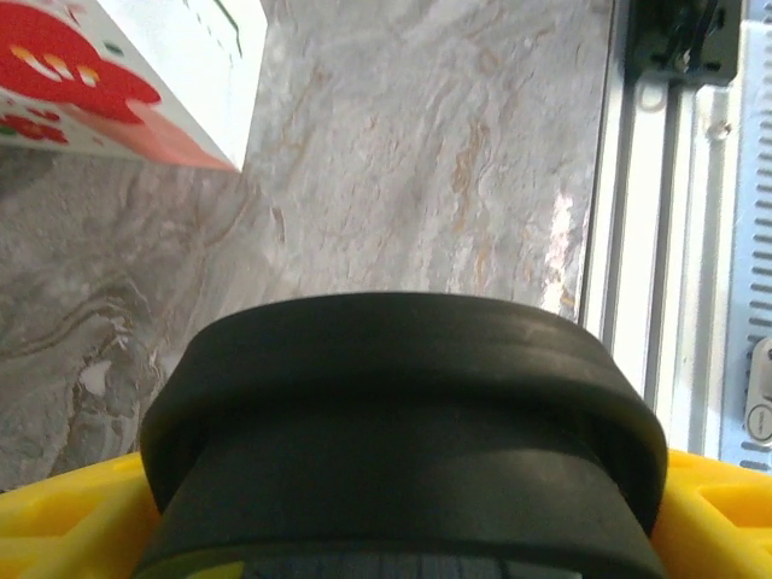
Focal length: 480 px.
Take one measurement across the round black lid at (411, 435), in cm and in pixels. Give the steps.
Real span ≈ 7.3 cm
Edge pixels: (140, 435), (664, 435)
Apparent span = 664 - 140 = 524 px
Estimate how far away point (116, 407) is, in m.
0.290
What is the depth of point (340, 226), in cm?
30.4
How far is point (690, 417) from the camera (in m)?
0.289
